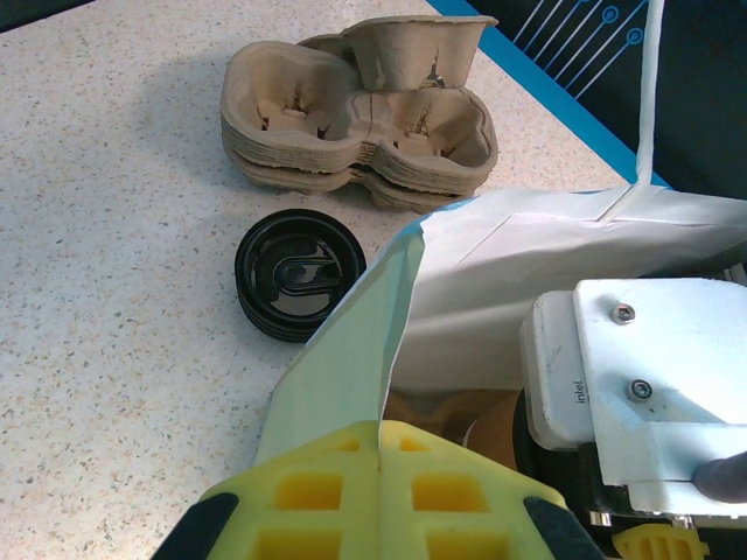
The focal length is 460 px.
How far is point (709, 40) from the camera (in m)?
0.464
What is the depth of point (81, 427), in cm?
28.5
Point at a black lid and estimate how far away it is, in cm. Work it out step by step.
Position in the image: (299, 259)
Opposite edges: (250, 320), (332, 218)
Apparent size = √((332 − 250)² + (320 − 218)²) = 131 px
Real size ≈ 9.2 cm
Distance from the camera = focal length × real size / apparent size = 460 × 9.2 / 131 = 32.3 cm
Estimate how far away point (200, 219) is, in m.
0.363
